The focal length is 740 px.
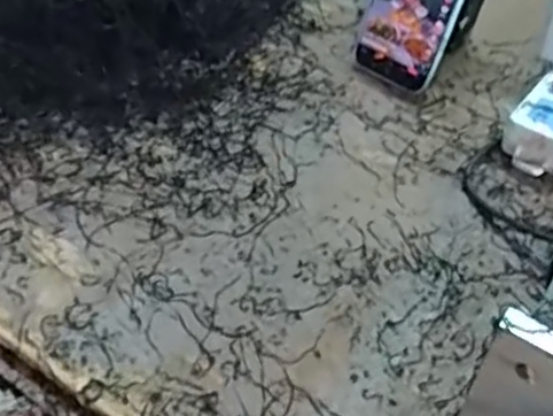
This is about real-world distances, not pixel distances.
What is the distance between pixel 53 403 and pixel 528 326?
0.924 feet

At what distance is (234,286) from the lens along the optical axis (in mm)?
497

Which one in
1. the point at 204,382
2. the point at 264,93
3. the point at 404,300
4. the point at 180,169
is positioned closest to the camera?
the point at 204,382

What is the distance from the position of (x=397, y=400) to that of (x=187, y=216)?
199mm

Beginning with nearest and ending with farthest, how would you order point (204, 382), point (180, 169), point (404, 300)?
point (204, 382) → point (404, 300) → point (180, 169)

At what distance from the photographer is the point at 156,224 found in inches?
20.80

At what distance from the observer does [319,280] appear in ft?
1.66

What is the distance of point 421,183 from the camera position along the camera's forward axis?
0.57 meters

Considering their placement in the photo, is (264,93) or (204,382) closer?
(204,382)

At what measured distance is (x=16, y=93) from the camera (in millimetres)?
603

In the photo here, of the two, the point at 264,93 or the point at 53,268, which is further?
the point at 264,93

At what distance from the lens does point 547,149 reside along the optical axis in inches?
22.07

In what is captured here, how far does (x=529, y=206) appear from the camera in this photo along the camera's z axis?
0.56m

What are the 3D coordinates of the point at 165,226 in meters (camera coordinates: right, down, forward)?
(-0.078, 0.013, 0.527)

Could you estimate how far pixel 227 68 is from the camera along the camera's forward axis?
652 mm

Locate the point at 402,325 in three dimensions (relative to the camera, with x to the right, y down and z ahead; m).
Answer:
(0.083, 0.077, 0.482)

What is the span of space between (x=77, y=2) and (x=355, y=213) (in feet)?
0.94

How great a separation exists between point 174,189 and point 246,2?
0.23 metres

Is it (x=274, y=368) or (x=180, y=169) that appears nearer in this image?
(x=274, y=368)

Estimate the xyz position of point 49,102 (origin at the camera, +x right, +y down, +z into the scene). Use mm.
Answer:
(-183, -85, 606)

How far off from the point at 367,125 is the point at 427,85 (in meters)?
0.08

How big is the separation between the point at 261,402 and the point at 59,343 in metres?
0.13

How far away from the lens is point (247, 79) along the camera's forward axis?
0.64 metres
